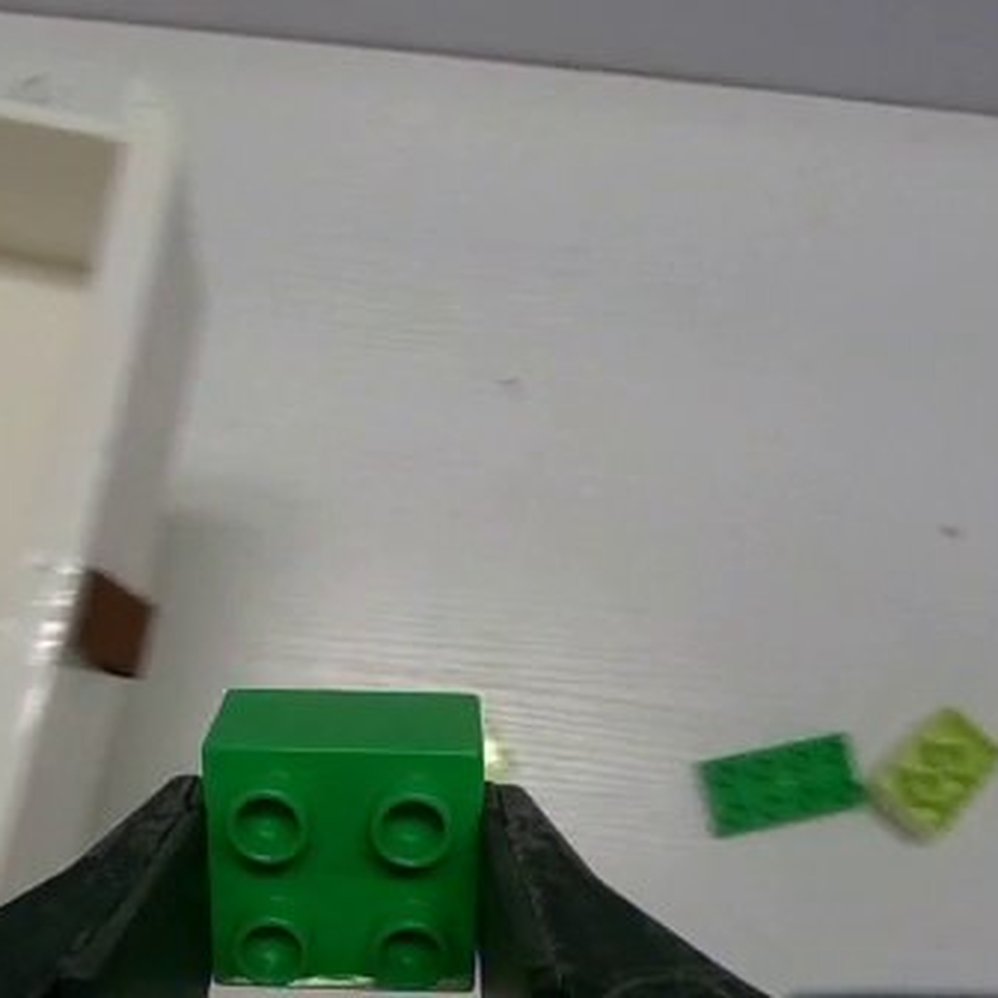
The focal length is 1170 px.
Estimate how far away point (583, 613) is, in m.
0.505
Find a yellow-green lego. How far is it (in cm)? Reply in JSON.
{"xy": [925, 785], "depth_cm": 47.8}
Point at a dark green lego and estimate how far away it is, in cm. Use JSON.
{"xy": [343, 797], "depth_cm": 13.5}
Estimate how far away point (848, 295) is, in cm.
54.3
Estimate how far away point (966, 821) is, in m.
0.492
